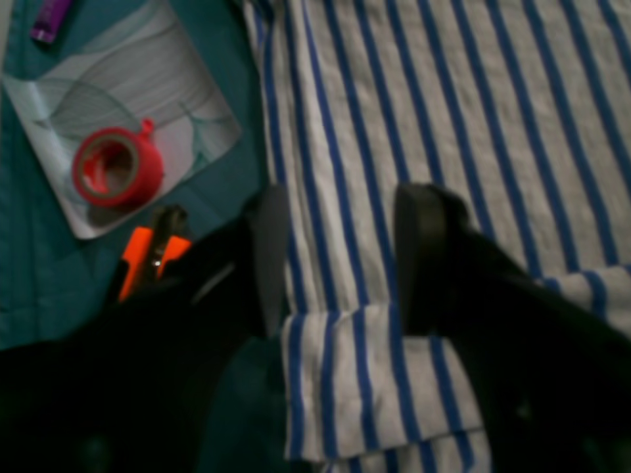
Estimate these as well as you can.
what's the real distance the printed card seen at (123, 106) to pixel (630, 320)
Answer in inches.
That's roughly 12.0 inches.
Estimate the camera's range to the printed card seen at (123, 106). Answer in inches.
Roughly 9.5 inches.
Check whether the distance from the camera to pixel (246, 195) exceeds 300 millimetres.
nope
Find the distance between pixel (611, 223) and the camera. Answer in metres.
Around 0.157 metres.
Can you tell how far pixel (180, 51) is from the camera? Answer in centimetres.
The camera is 23.6 centimetres from pixel (180, 51).
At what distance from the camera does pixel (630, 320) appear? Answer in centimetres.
Its depth is about 14.4 centimetres.
